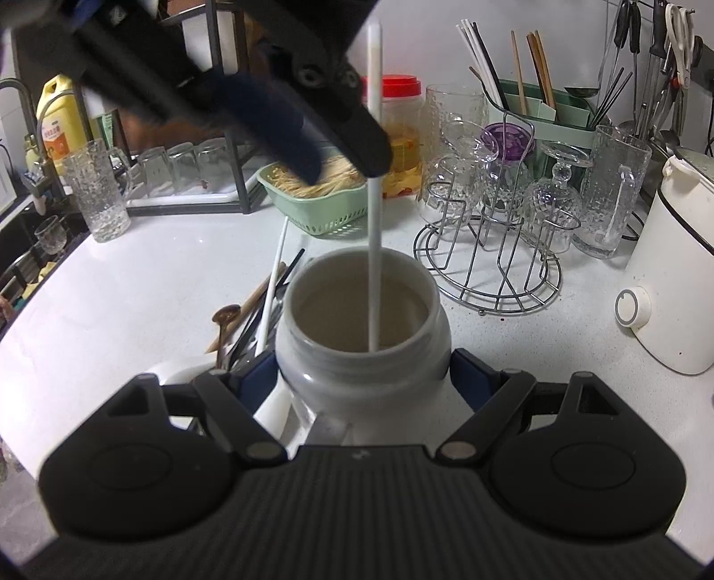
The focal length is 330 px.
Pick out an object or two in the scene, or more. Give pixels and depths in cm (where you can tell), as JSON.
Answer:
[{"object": "white ceramic jar", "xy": [362, 379], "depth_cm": 10.4}, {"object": "white chopstick", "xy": [374, 183]}, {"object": "white countertop", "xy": [134, 290], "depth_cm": 32.9}]

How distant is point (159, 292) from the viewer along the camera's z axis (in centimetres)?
32.6

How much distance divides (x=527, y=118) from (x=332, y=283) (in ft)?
1.140

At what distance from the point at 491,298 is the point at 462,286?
0.032 meters

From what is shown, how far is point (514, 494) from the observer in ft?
0.135

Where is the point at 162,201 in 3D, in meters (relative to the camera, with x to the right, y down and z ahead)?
(-0.321, -0.116, 0.455)

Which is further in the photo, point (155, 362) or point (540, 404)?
point (155, 362)

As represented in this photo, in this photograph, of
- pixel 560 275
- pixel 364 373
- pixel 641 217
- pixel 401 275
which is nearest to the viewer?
pixel 364 373

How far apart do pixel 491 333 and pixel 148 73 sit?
0.294 metres

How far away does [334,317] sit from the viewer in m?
0.147

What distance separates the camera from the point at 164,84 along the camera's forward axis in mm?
78

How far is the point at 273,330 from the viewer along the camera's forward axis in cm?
27.9

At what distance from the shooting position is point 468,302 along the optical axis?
30.2 cm

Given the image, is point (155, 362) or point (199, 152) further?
point (199, 152)

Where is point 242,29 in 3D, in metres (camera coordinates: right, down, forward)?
(-0.162, -0.335, 0.339)

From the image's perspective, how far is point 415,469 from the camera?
0.050m

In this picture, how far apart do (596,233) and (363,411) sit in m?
0.368

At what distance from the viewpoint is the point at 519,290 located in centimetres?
30.9
